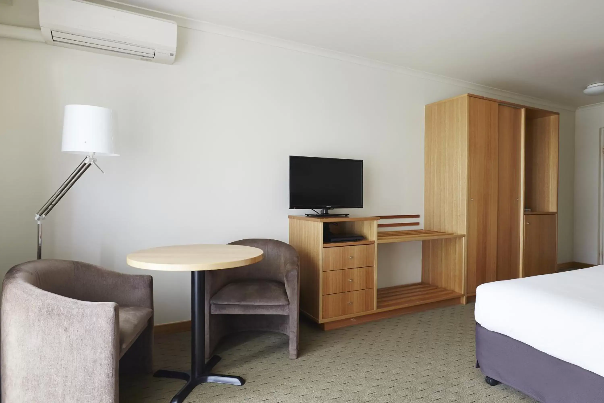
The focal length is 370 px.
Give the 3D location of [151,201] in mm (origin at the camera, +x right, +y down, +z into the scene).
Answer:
(-1234, 2, 3049)

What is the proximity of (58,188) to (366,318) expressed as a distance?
2735 millimetres

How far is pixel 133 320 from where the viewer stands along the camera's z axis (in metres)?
2.03

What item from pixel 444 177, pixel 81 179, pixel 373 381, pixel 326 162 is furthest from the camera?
pixel 444 177

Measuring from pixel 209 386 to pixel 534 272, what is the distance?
4.20m

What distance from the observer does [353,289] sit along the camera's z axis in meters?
3.29

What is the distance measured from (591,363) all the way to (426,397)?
2.78ft

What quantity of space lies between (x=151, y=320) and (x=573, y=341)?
2.32m

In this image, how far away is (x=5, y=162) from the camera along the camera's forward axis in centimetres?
260

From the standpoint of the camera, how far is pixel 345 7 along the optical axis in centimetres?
294

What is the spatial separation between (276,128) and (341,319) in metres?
1.85

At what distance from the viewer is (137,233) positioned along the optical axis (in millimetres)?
3002

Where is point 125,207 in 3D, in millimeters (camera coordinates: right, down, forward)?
(-1398, 46, 2959)

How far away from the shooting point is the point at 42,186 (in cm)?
270

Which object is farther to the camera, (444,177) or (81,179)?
(444,177)

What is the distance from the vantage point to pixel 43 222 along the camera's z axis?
271 cm

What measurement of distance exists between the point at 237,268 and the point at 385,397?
57.2 inches

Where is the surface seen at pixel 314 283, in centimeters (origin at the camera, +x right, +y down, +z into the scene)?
(10, 70, 318)

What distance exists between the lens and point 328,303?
3.16m

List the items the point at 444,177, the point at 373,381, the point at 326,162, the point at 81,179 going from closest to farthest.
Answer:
the point at 373,381
the point at 81,179
the point at 326,162
the point at 444,177

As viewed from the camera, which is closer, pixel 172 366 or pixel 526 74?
pixel 172 366

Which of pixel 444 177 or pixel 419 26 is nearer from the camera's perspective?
pixel 419 26

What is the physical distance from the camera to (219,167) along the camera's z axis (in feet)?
10.8
